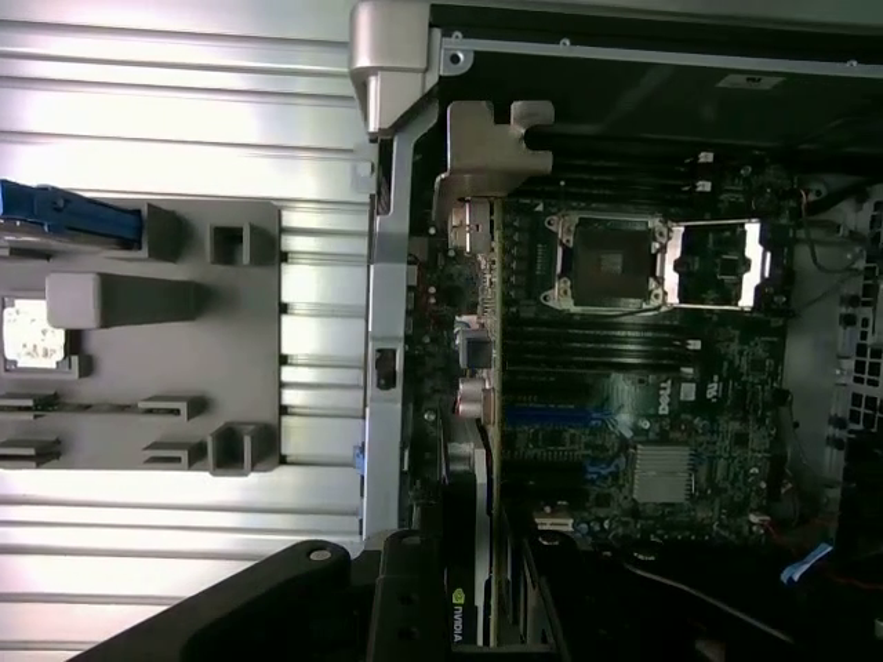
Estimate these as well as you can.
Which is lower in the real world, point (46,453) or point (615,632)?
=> Point (46,453) is lower.
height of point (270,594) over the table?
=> Its height is 13.1 inches.
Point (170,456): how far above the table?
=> It's 0.8 inches up.
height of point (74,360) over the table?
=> Its height is 0.7 inches.
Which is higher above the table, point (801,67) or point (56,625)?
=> Point (801,67) is higher.
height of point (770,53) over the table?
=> Its height is 6.0 inches.
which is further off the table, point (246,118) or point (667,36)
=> It's point (667,36).
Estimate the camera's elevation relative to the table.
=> The camera is at 16.4 inches.
